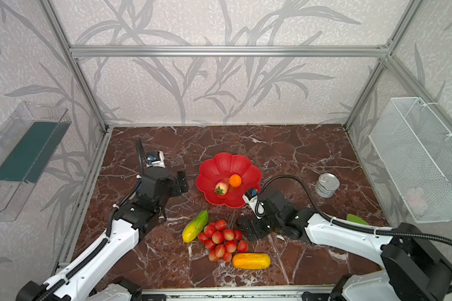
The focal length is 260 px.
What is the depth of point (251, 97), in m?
1.165
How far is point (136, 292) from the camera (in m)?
0.665
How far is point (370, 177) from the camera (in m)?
1.114
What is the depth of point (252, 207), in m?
0.801
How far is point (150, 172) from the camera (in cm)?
62.5
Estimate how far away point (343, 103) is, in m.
1.195
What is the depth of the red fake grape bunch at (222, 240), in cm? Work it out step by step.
Actual size ≈ 12.9 cm
Edges: (213, 221), (232, 258)
Apparent size = √((232 − 213)² + (258 − 221)²) = 42 px
Depth = focal length × actual size ÷ apparent size = 260 × 12.9 ÷ 42 = 79.9 cm
